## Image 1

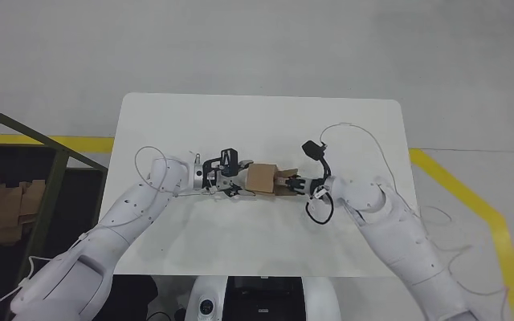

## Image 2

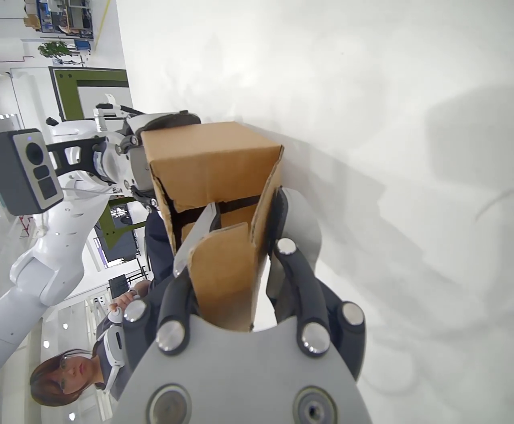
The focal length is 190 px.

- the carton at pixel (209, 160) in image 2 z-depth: 5 inches
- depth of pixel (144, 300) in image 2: 3 inches
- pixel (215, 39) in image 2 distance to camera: 7 inches
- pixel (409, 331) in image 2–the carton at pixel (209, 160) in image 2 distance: 7 inches
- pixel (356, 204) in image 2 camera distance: 5 inches
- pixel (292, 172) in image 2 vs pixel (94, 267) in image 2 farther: pixel (94, 267) in image 2
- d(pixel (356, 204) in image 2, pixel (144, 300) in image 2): 5 inches
